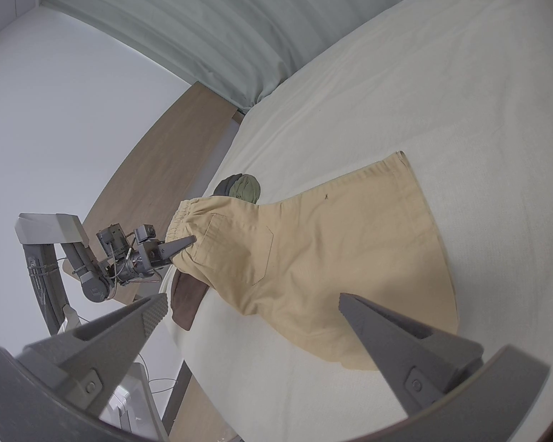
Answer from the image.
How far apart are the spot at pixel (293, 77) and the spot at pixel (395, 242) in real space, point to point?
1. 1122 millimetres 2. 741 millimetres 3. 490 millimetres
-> 1
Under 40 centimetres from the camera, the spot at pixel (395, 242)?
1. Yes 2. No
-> 1
